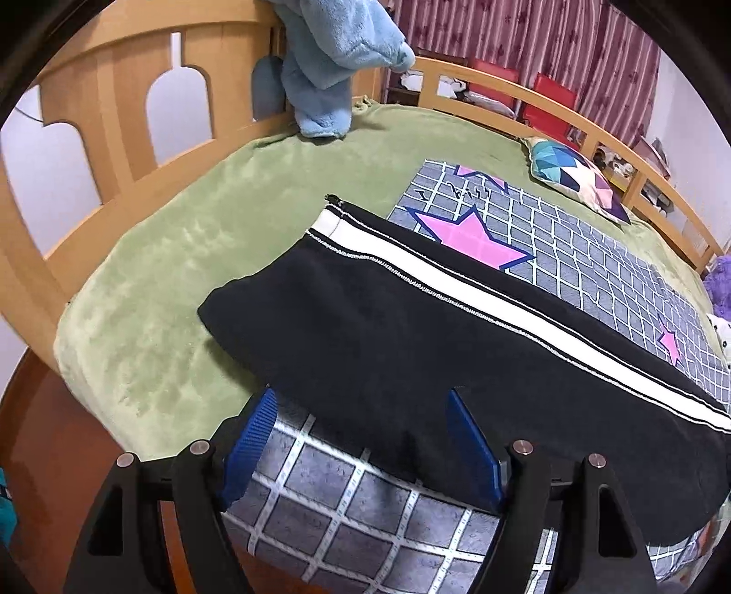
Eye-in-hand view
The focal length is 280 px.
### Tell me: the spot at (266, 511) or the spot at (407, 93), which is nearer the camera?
spot at (266, 511)

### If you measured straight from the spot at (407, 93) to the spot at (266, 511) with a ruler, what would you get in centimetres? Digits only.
204.0

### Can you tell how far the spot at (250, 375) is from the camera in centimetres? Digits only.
19.8

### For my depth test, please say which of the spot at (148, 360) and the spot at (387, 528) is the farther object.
spot at (148, 360)

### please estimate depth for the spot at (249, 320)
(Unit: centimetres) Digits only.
19.6

